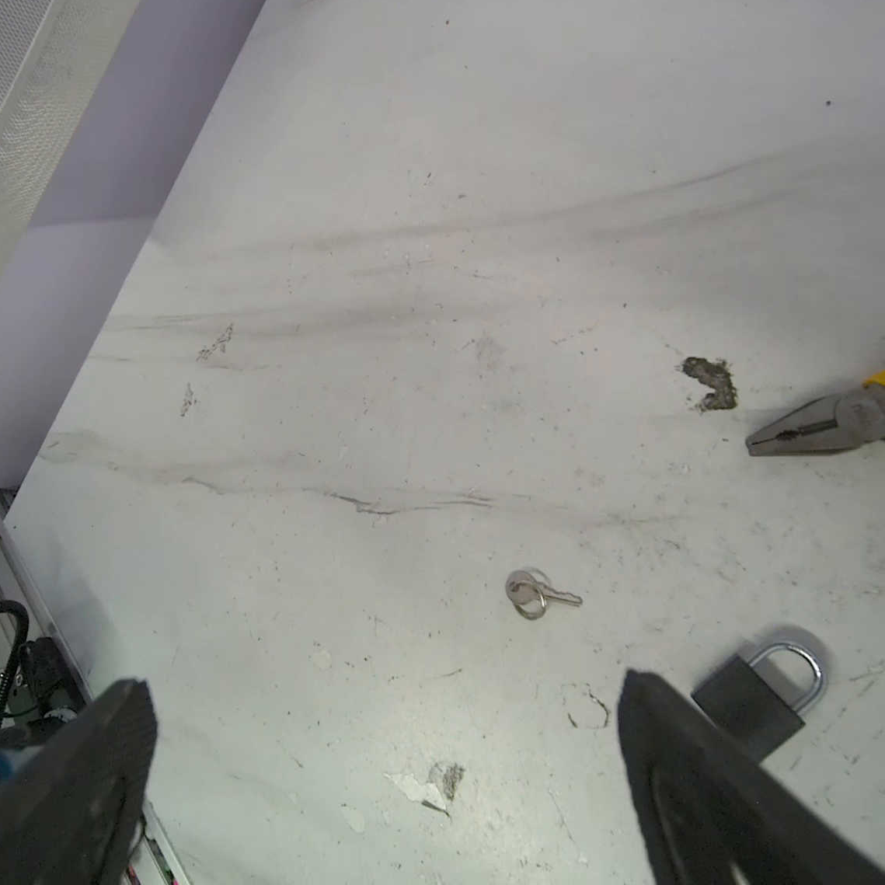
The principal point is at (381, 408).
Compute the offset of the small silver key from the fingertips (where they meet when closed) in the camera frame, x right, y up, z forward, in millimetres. 85, -47, 196
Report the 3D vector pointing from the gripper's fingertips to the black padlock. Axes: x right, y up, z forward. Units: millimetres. 159, -71, 136
